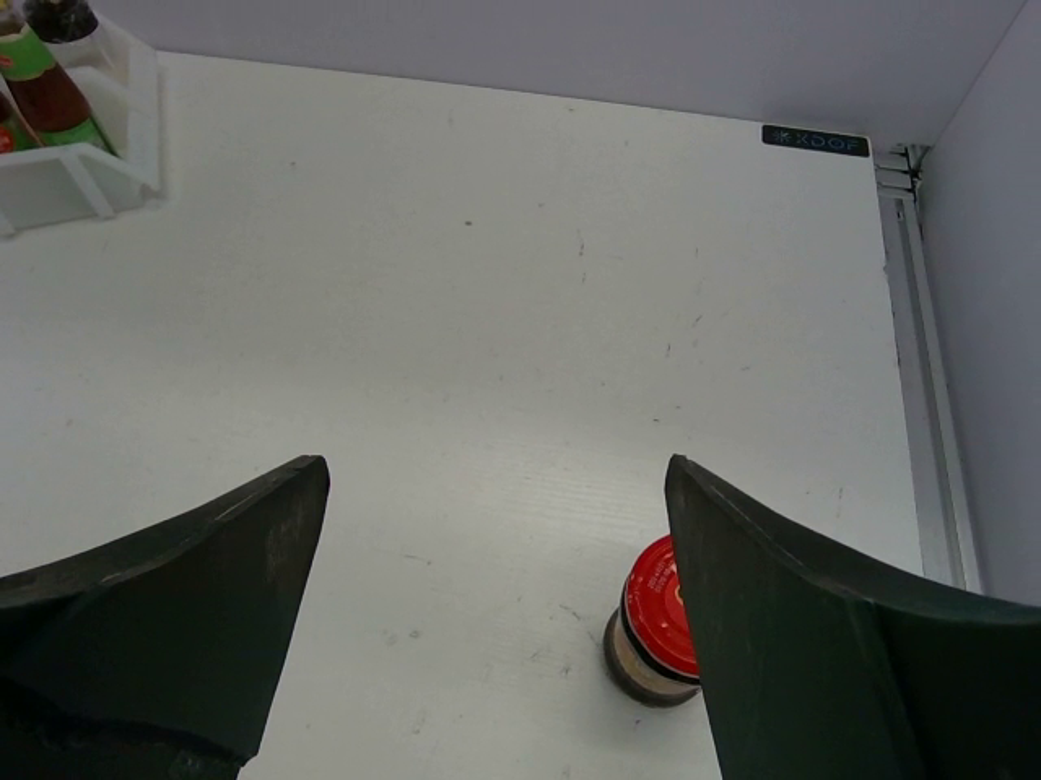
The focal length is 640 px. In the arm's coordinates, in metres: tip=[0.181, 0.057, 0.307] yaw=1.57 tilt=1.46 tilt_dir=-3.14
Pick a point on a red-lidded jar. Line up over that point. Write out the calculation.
Red-lidded jar: pixel (648, 645)
Spot straight below the gripper: (522, 683)
Gap right in the picture ≈ 0.060 m
Gap up in the picture ≈ -0.004 m
Picture right, in the arm's axes = (cos(yaw), sin(yaw)) = (cos(1.57), sin(1.57)) = (0.001, 1.000)
Picture up, in the arm's axes = (-sin(yaw), cos(yaw)) = (-1.000, 0.001)
Move = gap right × picture right + gap up × picture up = 0.060 × (0.001, 1.000) + (-0.004) × (-1.000, 0.001) = (0.004, 0.060) m
New position = tip + move = (0.181, 0.057) + (0.004, 0.060) = (0.185, 0.117) m
Distance to move = √(0.004² + 0.060²) = 0.060 m
Lined up before moving (within 0.02 m)? 0.060 ≥ 0.02, so no
